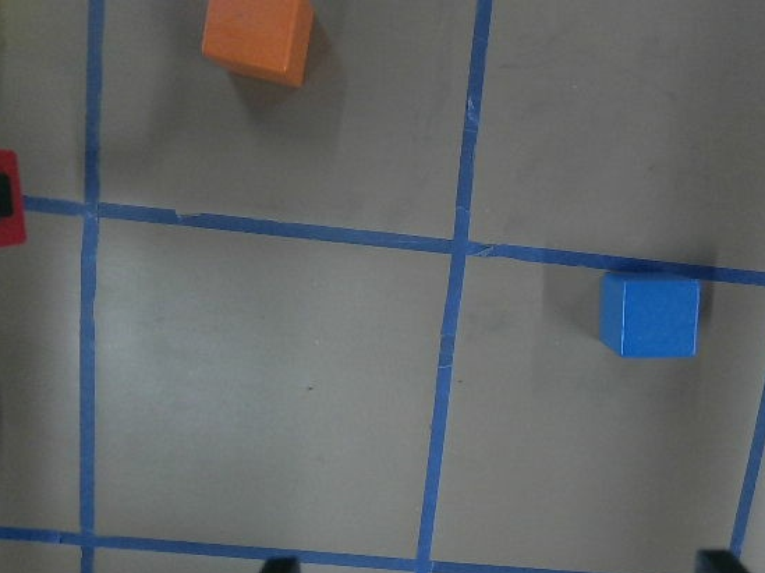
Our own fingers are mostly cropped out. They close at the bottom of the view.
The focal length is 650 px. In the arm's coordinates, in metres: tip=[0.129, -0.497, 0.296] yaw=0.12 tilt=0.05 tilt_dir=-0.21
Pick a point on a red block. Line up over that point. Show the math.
Red block: at (11, 209)
Where the gripper would land: (445, 363)
Gap right in the picture: about -0.236 m
Gap up in the picture: about 0.107 m
Picture right, in the arm's axes = (cos(yaw), sin(yaw)) = (cos(0.12), sin(0.12)) = (0.993, 0.120)
Picture up, in the arm's axes = (-sin(yaw), cos(yaw)) = (-0.120, 0.993)
Move = gap right * picture right + gap up * picture up = -0.236 * (0.993, 0.120) + 0.107 * (-0.120, 0.993) = (-0.247, 0.078) m
Target = tip + move = (0.129, -0.497) + (-0.247, 0.078) = (-0.118, -0.419) m
Length of the move = sqrt((-0.247)^2 + 0.078^2) = 0.259 m
Already lined up (within 0.02 m)? 0.259 >= 0.02, so no
